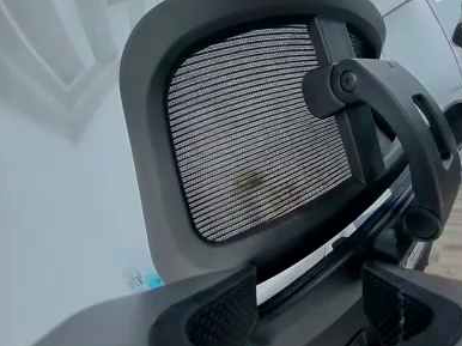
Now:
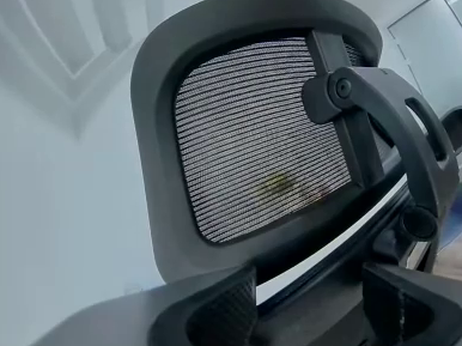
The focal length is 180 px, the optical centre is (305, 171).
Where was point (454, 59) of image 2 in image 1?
[431, 59]
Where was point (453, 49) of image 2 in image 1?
[431, 49]
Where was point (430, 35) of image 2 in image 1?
[409, 34]
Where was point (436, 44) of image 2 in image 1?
[415, 44]
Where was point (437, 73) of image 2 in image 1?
[415, 72]
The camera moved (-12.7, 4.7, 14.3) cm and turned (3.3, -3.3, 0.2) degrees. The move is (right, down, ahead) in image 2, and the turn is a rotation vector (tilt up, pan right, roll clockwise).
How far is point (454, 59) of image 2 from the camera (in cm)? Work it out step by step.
Same point in image 1: (431, 59)
Lens distortion: too large to triangulate
Depth by eye ~ 156.7 cm
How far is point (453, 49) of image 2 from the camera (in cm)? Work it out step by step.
Same point in image 1: (431, 49)
Lens distortion: too large to triangulate
Depth by eye ~ 152.3 cm
